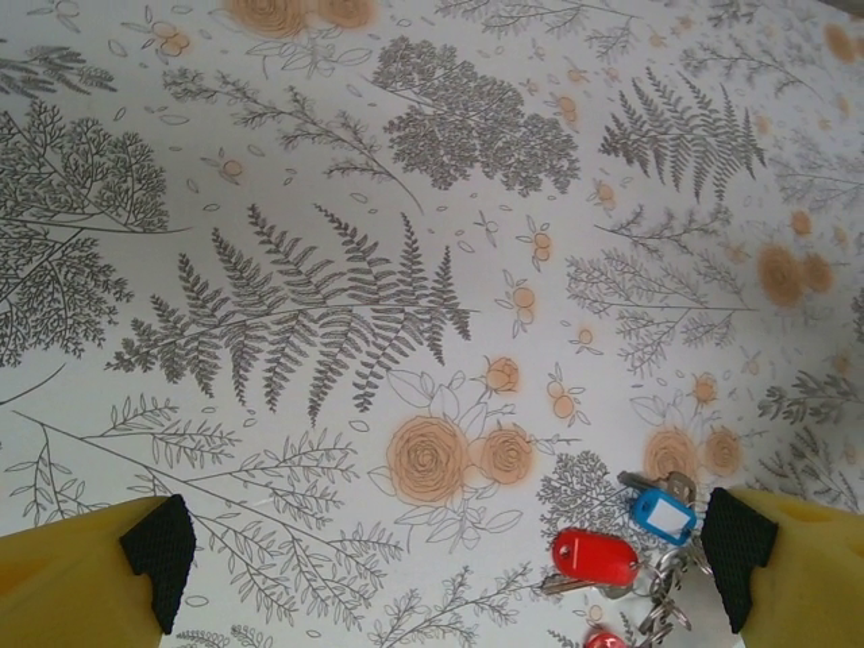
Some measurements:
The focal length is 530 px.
If this photo were rotated 180 degrees, which side would the blue key at pixel (x=658, y=512) be on, right or left?
Answer: Left
If this photo were flipped top-to-bottom, on which side would the red key at pixel (x=601, y=559) appear, left or right?
Answer: Right
Does the red key at pixel (x=601, y=559) lie within pixel columns width / 2 to width?
Answer: Yes
Should a person facing the camera turn right to look at the blue key at pixel (x=658, y=512)?
Answer: No
